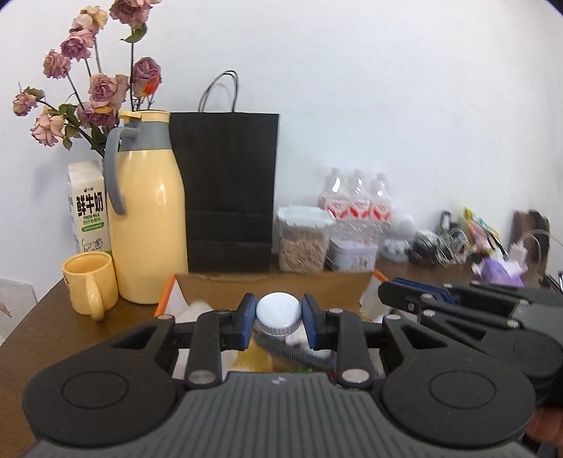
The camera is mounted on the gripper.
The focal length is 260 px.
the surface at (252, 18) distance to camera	0.486 metres
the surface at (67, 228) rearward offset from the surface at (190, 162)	0.074 metres
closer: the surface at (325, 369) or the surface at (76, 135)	the surface at (325, 369)
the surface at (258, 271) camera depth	0.560 metres
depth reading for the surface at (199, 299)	0.382 metres
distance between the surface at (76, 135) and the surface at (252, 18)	0.489 metres
